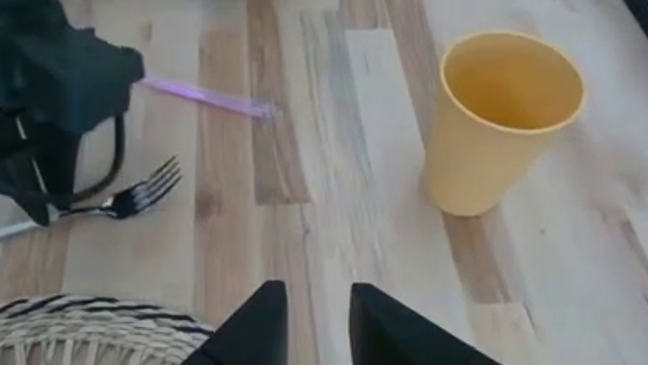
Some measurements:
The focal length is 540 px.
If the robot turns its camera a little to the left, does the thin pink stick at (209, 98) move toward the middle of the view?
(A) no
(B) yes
B
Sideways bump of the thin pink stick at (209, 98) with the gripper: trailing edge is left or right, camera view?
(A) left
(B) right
B
